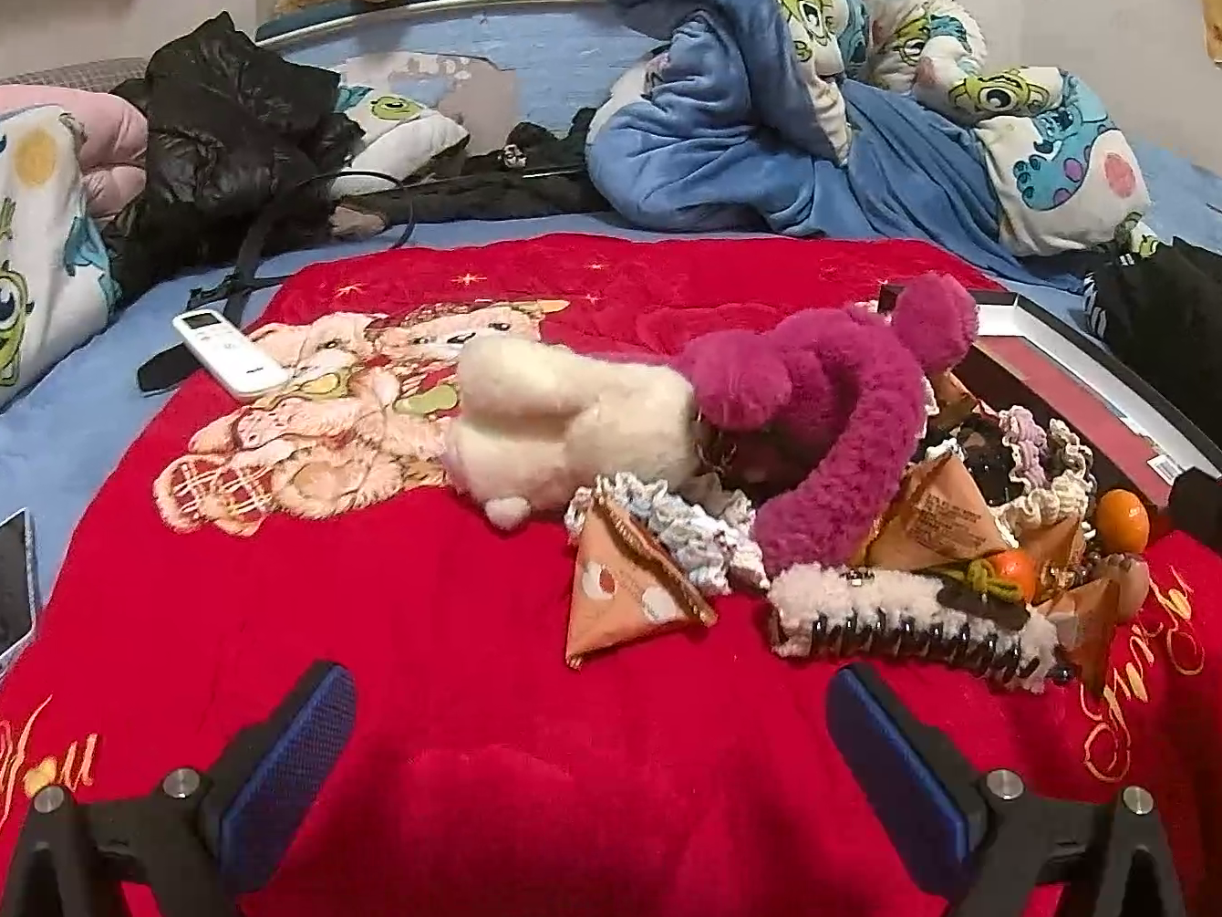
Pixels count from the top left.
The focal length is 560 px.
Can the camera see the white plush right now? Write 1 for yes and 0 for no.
1
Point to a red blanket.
(x=425, y=603)
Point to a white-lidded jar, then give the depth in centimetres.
I can't see the white-lidded jar here.
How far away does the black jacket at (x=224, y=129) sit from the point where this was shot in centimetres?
57.0 cm
